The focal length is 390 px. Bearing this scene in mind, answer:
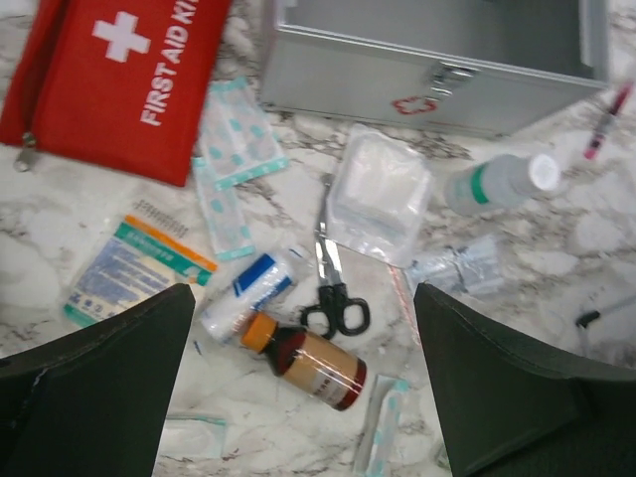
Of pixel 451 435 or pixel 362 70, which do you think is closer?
pixel 451 435

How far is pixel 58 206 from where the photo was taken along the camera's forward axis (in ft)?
0.97

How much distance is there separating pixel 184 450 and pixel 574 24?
461 mm

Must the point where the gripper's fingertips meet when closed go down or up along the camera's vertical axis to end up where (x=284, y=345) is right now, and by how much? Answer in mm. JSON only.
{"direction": "down", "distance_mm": 58}

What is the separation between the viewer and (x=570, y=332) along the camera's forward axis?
0.41 metres

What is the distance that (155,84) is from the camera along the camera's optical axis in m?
0.30

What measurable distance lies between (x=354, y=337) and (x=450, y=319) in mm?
246

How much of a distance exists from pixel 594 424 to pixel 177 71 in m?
0.34

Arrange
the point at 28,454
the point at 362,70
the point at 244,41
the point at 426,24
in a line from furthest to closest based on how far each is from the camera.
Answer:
the point at 426,24 > the point at 244,41 > the point at 362,70 > the point at 28,454

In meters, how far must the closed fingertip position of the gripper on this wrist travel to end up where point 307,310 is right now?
0.19

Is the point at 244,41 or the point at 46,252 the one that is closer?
the point at 46,252

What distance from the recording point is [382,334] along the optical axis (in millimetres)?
355

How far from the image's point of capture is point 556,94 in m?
0.30

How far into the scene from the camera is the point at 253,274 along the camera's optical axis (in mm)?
304

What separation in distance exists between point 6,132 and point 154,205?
113mm

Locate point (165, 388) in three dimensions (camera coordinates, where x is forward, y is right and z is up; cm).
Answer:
(12.3, -4.9, -4.6)

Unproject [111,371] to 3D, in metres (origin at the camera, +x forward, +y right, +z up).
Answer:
(0.092, -0.050, -0.030)

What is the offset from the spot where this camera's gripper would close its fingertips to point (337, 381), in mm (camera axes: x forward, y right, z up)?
(147, 19, -86)

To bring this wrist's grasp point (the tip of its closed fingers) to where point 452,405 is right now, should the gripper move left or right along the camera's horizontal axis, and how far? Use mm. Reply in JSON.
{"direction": "right", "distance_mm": 44}

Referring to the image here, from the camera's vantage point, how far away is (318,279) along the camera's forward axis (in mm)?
344

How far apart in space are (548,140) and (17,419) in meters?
0.48

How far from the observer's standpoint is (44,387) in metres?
0.07

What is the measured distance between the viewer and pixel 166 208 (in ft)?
1.02

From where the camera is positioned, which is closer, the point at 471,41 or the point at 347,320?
the point at 347,320

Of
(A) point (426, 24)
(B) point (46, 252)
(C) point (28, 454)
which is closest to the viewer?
(C) point (28, 454)

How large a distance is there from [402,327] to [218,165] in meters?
0.22

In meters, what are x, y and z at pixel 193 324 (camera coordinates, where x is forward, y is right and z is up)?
(0.313, -0.103, -0.065)
